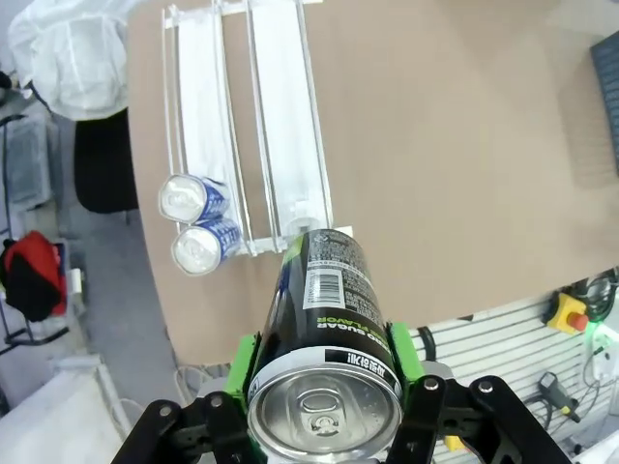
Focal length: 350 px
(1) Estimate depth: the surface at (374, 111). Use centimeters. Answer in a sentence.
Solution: In camera coordinates, the surface at (374, 111) has a depth of 46.5 centimeters.
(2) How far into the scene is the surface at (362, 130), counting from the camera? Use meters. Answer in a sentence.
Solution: Looking through the camera, the surface at (362, 130) is about 0.468 meters away.
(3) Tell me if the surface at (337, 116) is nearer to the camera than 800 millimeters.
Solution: yes
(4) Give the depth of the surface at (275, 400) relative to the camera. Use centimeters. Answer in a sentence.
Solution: Relative to the camera, the surface at (275, 400) sits at a depth of 10.9 centimeters.
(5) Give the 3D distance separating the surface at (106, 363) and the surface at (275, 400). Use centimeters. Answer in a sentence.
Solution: Between the surface at (106, 363) and the surface at (275, 400), the distance is 174.3 centimeters.
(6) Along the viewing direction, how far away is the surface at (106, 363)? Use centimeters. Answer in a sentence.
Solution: The surface at (106, 363) lies at roughly 143.5 centimeters from the camera.
